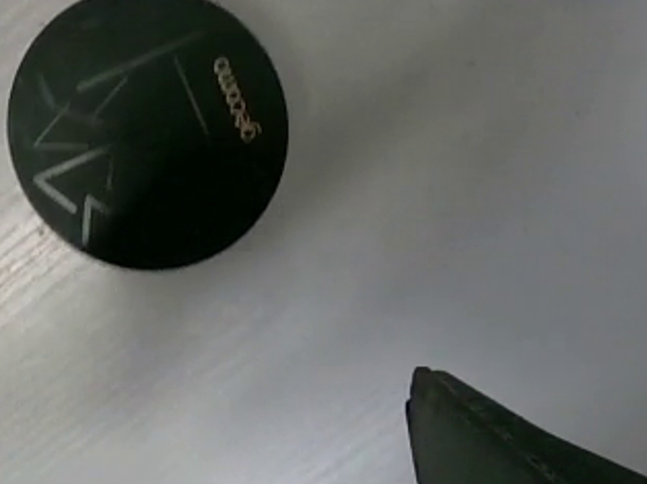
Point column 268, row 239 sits 20.7 centimeters from the camera.
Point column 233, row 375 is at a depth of 21.3 centimeters.
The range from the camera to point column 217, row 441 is 21.7 centimeters.
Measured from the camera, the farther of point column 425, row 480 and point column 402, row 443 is point column 402, row 443.
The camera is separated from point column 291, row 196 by 20.5 centimeters.
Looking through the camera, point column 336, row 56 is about 19.8 centimeters away.
